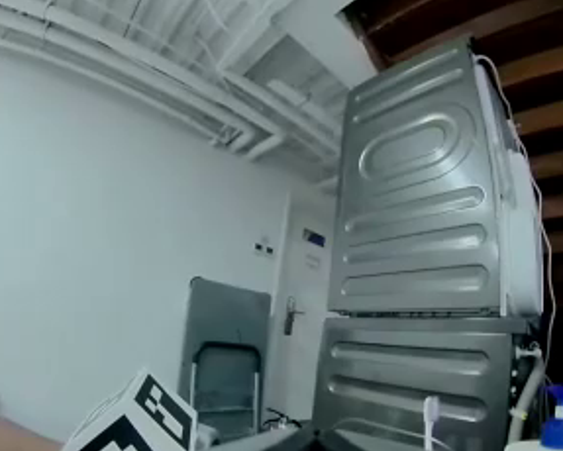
Prompt: For the spot at (208,183) and the spot at (418,204), how much farther from the camera is the first? Tell me briefly.
Response: The spot at (208,183) is 1.71 metres farther back.

Prompt: Which is closest to the camera between the spot at (350,24) and the spot at (252,69)? Tell me briefly.
Response: Going with the spot at (350,24).

Prompt: Checking: how far is the spot at (69,369) from my camera right now? Tell me briefly.
Response: 1.49 metres, roughly.

